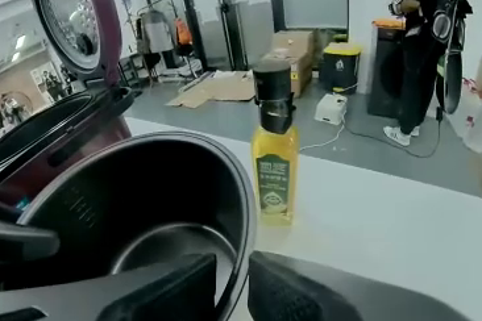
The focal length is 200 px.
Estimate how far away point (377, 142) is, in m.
1.429
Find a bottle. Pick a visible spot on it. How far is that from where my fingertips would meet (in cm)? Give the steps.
Where the fingertips would meet: pixel (221, 246), depth ~ 10.7 cm
Bottle: pixel (277, 137), depth ~ 18.2 cm
Forward = object depth - fingertip depth = 18.2 - 10.7 = 7.5 cm
Right of the fingertips ~ 4.7 cm
Down from the fingertips ~ -6.8 cm
Straight-line distance = sqrt(forward**2 + right**2 + down**2) = sqrt(7.5**2 + 4.7**2 + (-6.8)**2) = 11.2 cm
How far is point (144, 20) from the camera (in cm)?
287.5
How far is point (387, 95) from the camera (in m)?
1.565
